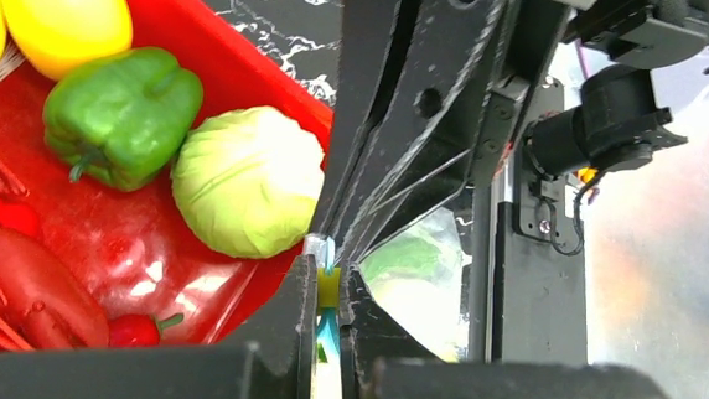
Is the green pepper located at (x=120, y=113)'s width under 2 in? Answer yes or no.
No.

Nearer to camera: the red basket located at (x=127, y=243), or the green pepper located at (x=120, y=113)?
The green pepper, it seems.

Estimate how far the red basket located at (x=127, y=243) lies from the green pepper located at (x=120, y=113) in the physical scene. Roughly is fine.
Best guess: 4 in.

